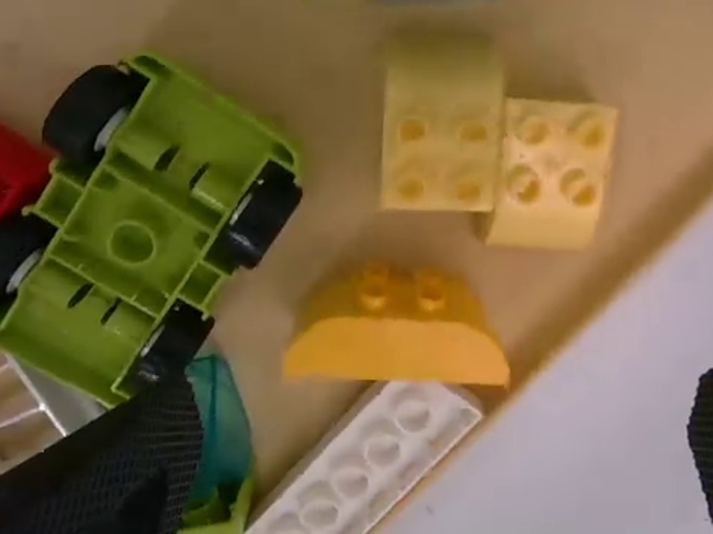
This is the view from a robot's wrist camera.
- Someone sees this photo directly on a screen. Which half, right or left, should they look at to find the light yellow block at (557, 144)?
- right
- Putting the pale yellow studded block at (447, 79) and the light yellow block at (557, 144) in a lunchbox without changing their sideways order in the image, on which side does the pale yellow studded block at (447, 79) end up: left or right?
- left
